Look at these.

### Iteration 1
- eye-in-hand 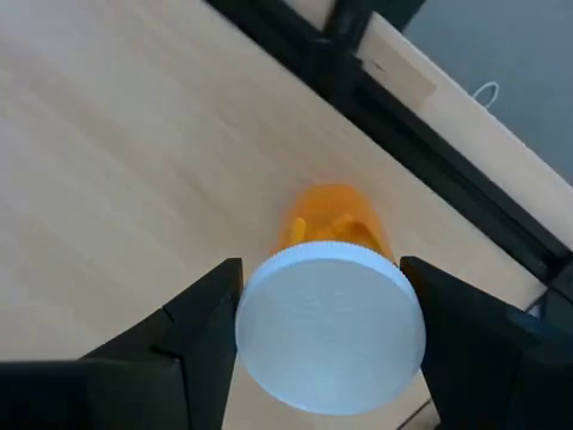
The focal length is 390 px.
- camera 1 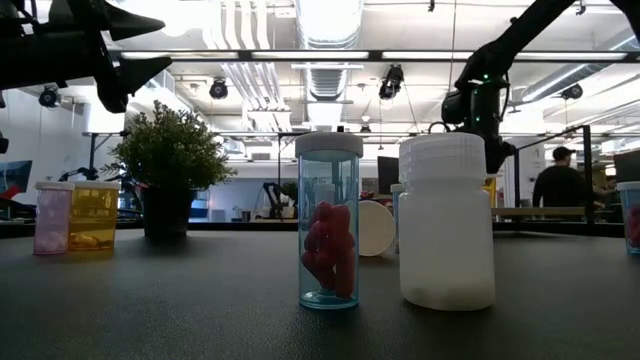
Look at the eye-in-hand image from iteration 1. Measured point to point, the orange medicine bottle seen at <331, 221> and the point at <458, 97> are 93 mm apart.
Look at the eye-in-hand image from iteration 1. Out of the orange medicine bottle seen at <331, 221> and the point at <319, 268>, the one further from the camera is the orange medicine bottle seen at <331, 221>.

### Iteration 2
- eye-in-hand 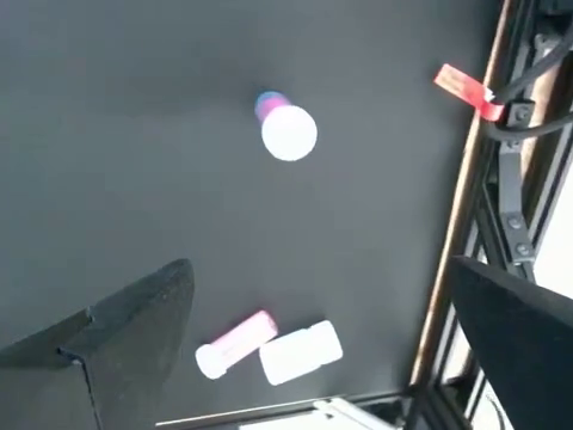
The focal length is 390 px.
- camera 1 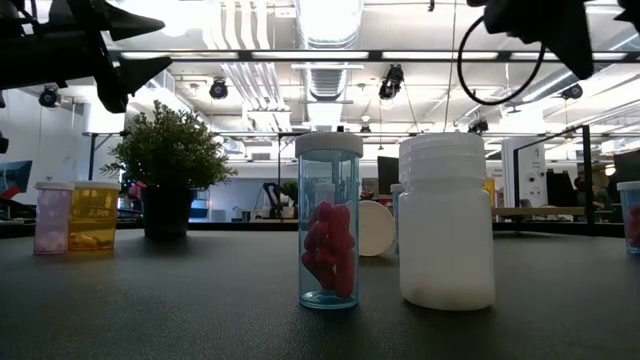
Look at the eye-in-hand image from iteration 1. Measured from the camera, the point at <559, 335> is 62 mm away.
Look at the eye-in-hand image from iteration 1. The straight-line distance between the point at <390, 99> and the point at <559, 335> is 129 mm.
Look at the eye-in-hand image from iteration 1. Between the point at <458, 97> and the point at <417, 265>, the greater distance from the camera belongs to the point at <458, 97>.
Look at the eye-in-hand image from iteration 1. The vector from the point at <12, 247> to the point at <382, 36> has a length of 187 mm.
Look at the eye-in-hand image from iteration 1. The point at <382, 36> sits 176 mm from the camera.
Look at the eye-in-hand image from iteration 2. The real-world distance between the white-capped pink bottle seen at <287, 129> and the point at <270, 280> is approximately 147 mm.
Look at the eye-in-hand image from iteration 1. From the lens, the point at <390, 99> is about 171 mm away.
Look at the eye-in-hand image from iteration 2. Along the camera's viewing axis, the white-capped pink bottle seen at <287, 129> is 189 mm out.
